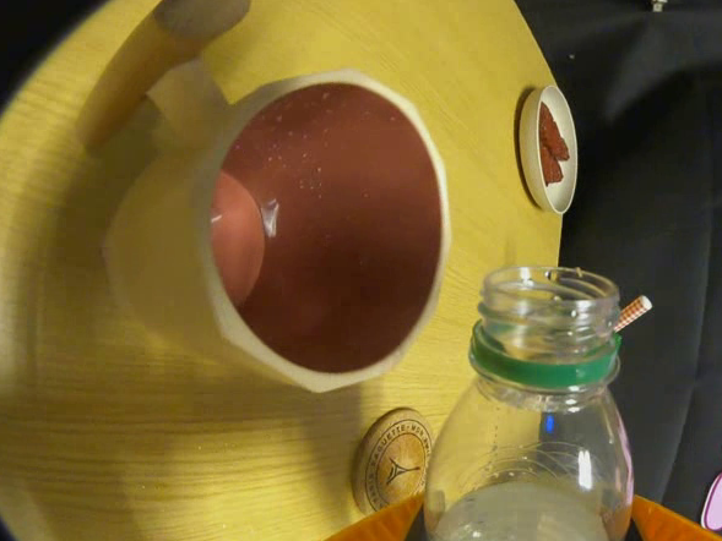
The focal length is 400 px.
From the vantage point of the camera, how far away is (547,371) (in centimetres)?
7.7

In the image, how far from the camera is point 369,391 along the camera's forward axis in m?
0.256

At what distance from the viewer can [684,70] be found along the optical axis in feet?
1.815

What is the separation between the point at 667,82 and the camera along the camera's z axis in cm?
57.6

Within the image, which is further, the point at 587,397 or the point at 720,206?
the point at 720,206

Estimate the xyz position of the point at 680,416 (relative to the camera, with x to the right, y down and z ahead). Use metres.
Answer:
(0.477, 0.256, 0.431)

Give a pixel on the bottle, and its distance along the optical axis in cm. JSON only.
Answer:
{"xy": [530, 463], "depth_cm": 7.8}

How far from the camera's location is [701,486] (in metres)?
0.372

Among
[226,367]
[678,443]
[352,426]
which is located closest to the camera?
[226,367]

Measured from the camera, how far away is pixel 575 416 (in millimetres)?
77

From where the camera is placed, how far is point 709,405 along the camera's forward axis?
404mm

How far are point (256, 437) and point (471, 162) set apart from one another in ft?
1.066

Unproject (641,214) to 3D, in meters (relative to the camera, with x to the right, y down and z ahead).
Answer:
(0.453, -0.128, 0.551)

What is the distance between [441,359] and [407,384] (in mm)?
54

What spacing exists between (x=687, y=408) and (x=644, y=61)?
2.707ft

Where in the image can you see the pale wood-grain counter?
(101, 389)

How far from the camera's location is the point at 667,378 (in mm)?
461

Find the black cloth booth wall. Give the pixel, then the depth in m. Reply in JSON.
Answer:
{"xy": [714, 120], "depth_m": 0.490}

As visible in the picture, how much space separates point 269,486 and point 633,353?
0.580 meters

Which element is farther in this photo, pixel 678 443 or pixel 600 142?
pixel 600 142
